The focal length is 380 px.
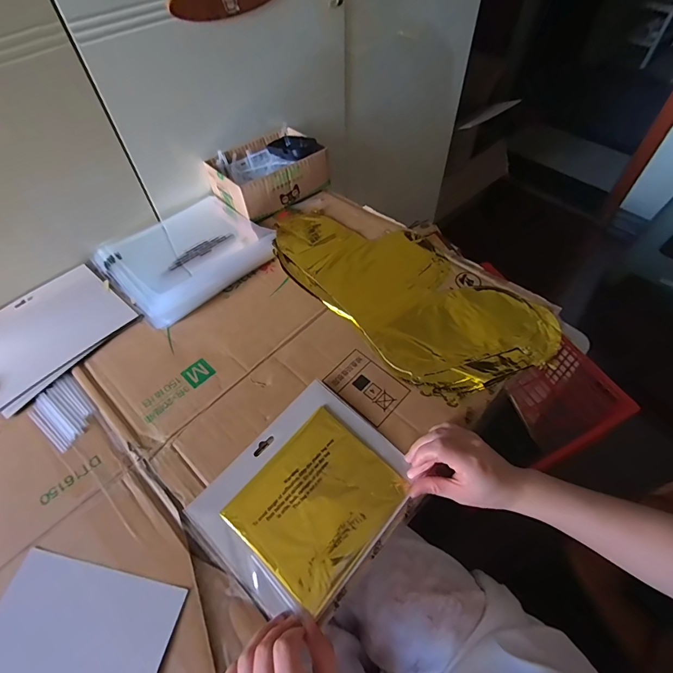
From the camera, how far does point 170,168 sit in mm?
667

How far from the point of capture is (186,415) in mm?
455

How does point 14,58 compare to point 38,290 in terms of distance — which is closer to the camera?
point 14,58

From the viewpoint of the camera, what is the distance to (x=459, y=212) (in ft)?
6.406

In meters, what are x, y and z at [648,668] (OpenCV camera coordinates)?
(0.446, 0.474, 0.545)

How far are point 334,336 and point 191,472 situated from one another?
239 millimetres

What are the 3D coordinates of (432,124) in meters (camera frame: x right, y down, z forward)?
(0.308, -0.681, 1.225)

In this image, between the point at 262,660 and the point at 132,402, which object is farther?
the point at 132,402

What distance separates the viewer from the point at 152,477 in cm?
41.7

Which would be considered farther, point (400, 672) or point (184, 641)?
point (400, 672)

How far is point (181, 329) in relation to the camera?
1.766 feet

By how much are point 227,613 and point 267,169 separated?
652mm

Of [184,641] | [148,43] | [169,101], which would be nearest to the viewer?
[184,641]

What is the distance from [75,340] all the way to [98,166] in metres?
0.275

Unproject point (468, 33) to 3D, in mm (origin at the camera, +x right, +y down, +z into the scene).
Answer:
(351, -806, 1016)

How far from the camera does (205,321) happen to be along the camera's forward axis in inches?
21.47

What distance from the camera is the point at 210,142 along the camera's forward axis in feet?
2.275

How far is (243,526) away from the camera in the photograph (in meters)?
0.381

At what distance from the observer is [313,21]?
674 millimetres

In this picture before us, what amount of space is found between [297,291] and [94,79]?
0.385 meters

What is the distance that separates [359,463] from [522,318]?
1.023 ft

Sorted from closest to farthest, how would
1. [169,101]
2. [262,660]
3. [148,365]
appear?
[262,660], [148,365], [169,101]

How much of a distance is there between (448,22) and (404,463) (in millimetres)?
1174
